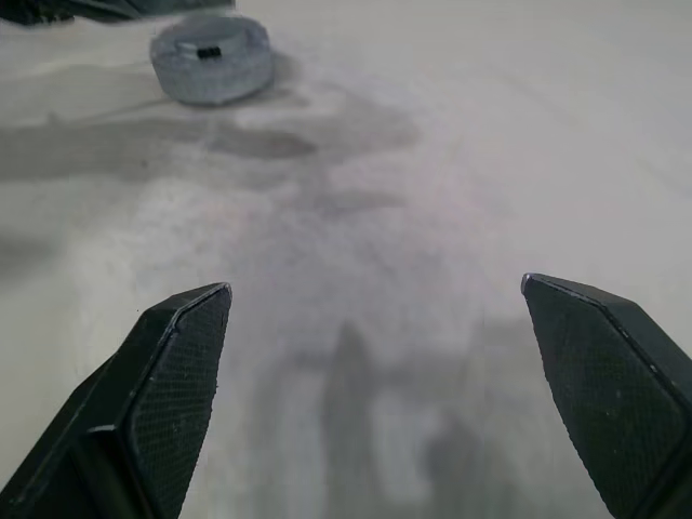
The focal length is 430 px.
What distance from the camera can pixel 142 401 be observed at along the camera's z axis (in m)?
0.061

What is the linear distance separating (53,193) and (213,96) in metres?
0.130

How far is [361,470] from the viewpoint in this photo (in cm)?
15.3

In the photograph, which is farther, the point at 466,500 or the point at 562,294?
the point at 466,500

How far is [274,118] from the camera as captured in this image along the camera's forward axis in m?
0.311

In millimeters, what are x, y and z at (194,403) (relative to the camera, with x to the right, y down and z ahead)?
(-27, 27, 79)

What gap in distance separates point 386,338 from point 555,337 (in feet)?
0.336

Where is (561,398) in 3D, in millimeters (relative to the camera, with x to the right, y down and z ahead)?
(45, 28, 86)

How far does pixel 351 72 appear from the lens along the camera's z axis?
35.2 cm

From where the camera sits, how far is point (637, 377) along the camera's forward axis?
0.065 metres

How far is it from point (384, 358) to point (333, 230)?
3.12 inches

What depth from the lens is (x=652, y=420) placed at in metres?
0.061

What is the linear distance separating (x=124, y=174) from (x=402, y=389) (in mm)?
222

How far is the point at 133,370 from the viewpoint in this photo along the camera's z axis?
0.211ft

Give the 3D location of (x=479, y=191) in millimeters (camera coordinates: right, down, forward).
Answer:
(80, -39, 246)

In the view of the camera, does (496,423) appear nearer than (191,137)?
Yes

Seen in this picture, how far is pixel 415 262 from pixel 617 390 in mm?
147

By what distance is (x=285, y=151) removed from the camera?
0.924ft

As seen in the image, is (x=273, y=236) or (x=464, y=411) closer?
(x=464, y=411)

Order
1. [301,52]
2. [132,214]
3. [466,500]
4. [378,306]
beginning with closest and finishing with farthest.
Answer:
[466,500] < [378,306] < [132,214] < [301,52]

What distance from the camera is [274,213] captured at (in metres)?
0.243

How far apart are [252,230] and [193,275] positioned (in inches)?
1.57

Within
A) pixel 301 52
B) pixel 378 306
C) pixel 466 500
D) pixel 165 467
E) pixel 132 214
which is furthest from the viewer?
pixel 301 52
